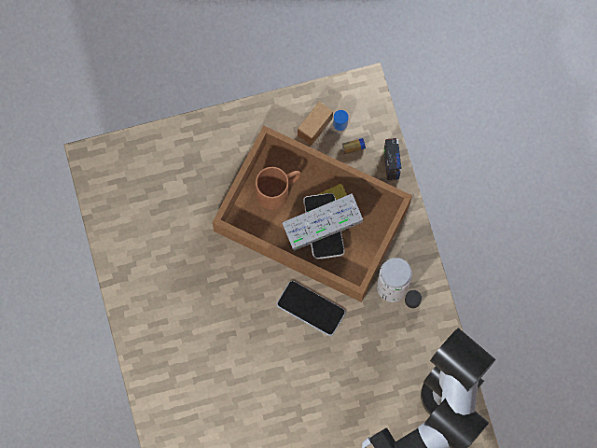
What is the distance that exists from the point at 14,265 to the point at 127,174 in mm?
863

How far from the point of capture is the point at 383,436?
3.555 metres

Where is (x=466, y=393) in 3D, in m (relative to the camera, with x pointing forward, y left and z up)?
(3.503, -0.336, -0.338)

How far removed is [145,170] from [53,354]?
2.882ft

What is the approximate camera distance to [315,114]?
4.087 metres

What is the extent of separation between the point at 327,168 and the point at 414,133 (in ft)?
3.018

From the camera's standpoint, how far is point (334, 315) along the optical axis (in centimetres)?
400.2

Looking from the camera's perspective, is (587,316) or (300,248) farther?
(587,316)

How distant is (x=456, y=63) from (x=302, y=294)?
1251 millimetres

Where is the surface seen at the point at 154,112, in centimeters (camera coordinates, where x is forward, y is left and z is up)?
(496.1, 40.7, 31.5)

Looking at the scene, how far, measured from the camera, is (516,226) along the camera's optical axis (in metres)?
4.878

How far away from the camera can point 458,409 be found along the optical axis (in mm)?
3506

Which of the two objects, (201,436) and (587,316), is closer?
(201,436)

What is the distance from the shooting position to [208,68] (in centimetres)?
499.8

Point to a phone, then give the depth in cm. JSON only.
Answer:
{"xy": [311, 308], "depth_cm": 400.7}

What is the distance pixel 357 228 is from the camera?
4065mm

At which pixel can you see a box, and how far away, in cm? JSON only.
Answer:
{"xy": [314, 123], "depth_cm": 408.0}

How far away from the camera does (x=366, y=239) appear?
4.057 m
